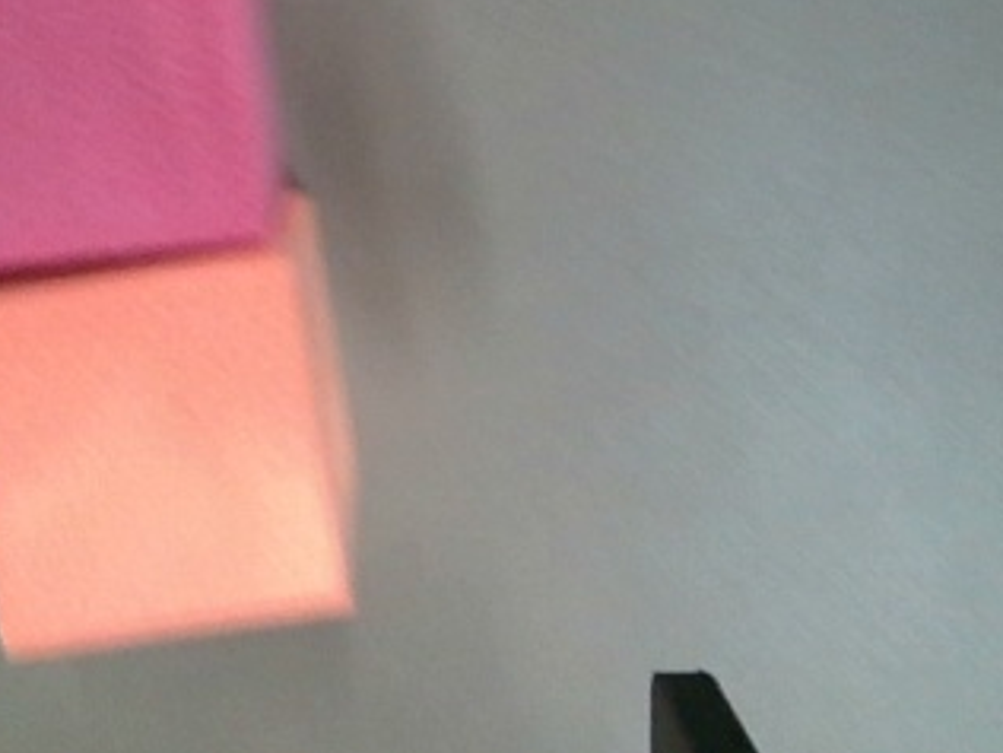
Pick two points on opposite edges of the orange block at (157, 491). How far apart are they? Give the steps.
Real size ≈ 6.1 cm
Endpoints: (120, 271), (182, 638)
Size in pixels = √((182 - 120)² + (638 - 271)²) = 372 px
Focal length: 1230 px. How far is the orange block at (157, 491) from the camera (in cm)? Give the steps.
Depth = focal length · real size / size in pixels = 1230 · 6.1 / 372 = 20.2 cm
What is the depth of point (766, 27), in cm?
23.9
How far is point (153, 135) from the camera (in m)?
0.192
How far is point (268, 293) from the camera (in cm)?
19.4
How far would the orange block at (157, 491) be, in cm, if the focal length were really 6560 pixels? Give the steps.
Depth = focal length · real size / size in pixels = 6560 · 6.1 / 372 = 107.6 cm
